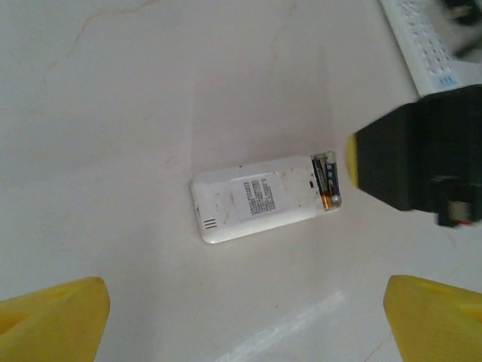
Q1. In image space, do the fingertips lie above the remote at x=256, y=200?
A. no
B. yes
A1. A. no

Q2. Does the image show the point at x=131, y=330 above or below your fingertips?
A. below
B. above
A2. A. below

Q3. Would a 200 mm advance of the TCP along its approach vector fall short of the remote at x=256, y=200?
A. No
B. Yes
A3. A. No

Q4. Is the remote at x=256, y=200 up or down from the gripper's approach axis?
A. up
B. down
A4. B. down

